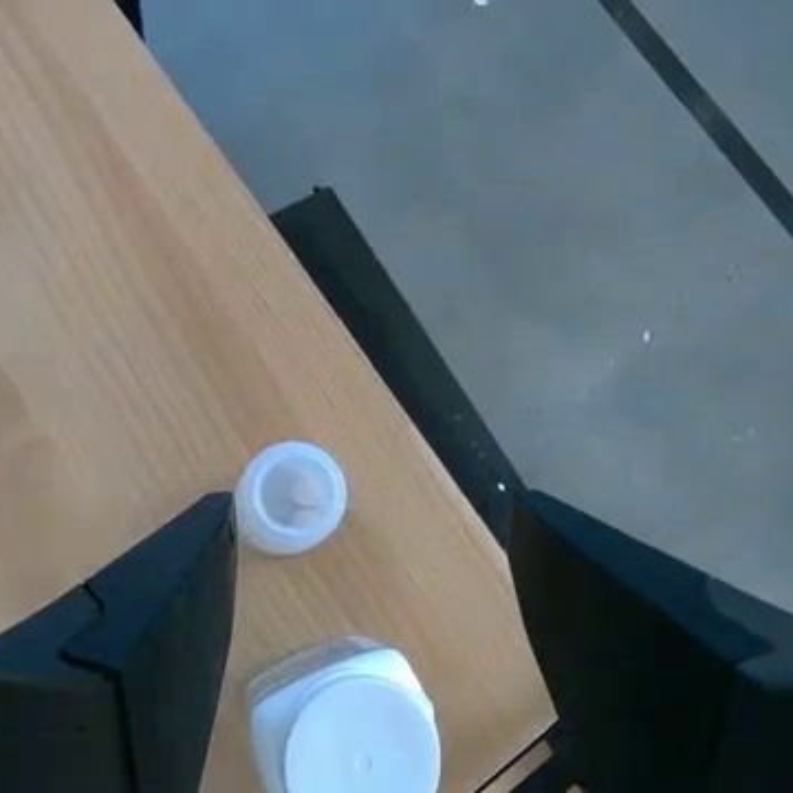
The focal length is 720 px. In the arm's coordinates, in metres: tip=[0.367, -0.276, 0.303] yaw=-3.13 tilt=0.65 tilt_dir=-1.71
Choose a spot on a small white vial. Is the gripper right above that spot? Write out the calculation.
Small white vial: pixel (289, 496)
Where the gripper would land: (293, 572)
Offset right in the picture: about -0.007 m
Offset up in the picture: about 0.018 m
Picture right, in the arm's axes = (cos(yaw), sin(yaw)) = (cos(-3.13), sin(-3.13)) = (-1.000, -0.012)
Picture up, in the arm's axes = (-sin(yaw), cos(yaw)) = (0.012, -1.000)
Move = offset right * picture right + offset up * picture up = -0.007 * (-1.000, -0.012) + 0.018 * (0.012, -1.000) = (0.007, -0.018) m
New position = tip + move = (0.367, -0.276) + (0.007, -0.018) = (0.374, -0.294) m
Distance to move = sqrt(0.007^2 + (-0.018)^2) = 0.019 m
Lined up (within 0.02 m)? 0.019 < 0.02, so yes
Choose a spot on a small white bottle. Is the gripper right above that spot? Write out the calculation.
Small white bottle: pixel (342, 728)
Where the gripper would land: (293, 572)
Offset right in the picture: about 0.006 m
Offset up in the picture: about -0.041 m
Picture right, in the arm's axes = (cos(yaw), sin(yaw)) = (cos(-3.13), sin(-3.13)) = (-1.000, -0.012)
Picture up, in the arm's axes = (-sin(yaw), cos(yaw)) = (0.012, -1.000)
Move = offset right * picture right + offset up * picture up = 0.006 * (-1.000, -0.012) + (-0.041) * (0.012, -1.000) = (-0.006, 0.041) m
New position = tip + move = (0.367, -0.276) + (-0.006, 0.041) = (0.361, -0.235) m
Distance to move = sqrt((-0.006)^2 + 0.041^2) = 0.041 m
Lined up (within 0.02 m)? 0.041 >= 0.02, so no
